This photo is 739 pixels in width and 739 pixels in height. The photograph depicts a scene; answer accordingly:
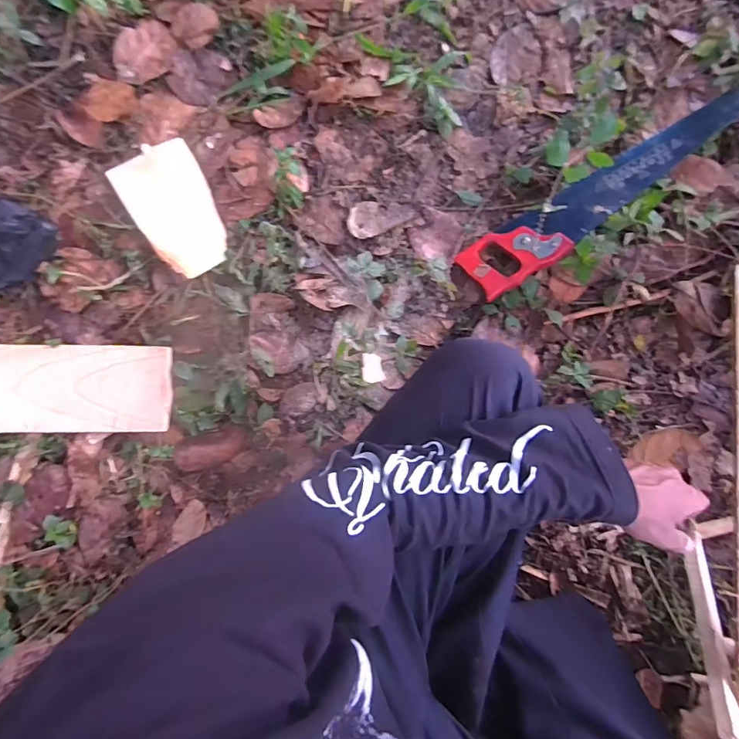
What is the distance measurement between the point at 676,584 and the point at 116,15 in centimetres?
114.0

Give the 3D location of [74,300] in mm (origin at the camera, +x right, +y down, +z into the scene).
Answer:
(-428, -101, 657)

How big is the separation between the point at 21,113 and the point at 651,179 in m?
0.90

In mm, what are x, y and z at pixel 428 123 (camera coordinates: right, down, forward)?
(91, -382, 696)

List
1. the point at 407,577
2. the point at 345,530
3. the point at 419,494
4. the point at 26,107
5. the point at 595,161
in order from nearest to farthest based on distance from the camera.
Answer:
the point at 345,530
the point at 419,494
the point at 407,577
the point at 595,161
the point at 26,107

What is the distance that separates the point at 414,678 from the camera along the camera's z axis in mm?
455

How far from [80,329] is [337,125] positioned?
496mm

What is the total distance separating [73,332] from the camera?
65.9 centimetres

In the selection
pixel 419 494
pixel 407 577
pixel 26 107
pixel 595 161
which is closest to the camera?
pixel 419 494

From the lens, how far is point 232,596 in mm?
189

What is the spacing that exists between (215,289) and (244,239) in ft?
0.29

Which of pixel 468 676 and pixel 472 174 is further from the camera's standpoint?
pixel 472 174

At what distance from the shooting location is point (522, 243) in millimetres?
628

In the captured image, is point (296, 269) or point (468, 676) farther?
point (296, 269)

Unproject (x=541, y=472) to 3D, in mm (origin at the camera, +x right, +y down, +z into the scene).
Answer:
(151, 90, 391)

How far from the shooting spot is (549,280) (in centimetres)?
64.9

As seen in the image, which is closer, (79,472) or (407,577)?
(407,577)

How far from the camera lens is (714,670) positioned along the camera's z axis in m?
0.48

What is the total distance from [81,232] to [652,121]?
33.90 inches

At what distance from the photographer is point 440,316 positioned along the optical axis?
0.68 metres

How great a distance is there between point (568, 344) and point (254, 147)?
1.869 ft

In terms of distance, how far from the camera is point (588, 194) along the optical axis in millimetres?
613

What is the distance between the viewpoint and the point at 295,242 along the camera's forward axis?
689 millimetres
